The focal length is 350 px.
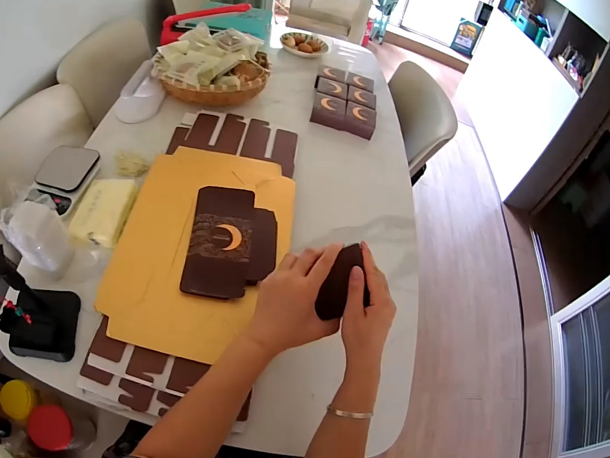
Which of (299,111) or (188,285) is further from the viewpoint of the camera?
(299,111)

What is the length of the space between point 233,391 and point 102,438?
20.35 inches

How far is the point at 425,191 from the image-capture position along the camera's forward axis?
192.7 centimetres

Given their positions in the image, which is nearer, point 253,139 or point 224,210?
point 224,210

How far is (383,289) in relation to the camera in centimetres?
41.9

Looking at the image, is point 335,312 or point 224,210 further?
point 224,210

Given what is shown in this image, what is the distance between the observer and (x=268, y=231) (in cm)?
60.4

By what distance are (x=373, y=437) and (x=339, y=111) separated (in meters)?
0.733

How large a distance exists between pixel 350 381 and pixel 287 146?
0.546 meters

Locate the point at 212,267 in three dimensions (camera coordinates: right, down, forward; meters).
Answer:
(-0.146, 0.061, 0.537)

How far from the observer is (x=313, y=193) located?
28.97 inches

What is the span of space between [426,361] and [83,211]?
1410 mm

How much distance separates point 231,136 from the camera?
29.69 inches

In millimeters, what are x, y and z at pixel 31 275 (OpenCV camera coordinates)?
(-480, 88, 477)

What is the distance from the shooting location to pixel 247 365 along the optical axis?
373mm

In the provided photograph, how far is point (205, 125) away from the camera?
761 millimetres

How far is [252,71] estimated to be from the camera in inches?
31.67

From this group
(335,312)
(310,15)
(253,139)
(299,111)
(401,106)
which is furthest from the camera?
(310,15)

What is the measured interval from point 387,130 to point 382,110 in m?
0.098

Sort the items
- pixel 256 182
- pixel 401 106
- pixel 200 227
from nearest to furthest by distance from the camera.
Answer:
pixel 200 227 → pixel 256 182 → pixel 401 106

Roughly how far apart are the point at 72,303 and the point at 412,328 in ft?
1.948

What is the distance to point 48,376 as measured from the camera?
15.39 inches

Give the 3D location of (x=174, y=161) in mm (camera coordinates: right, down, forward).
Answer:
(-264, -141, 669)
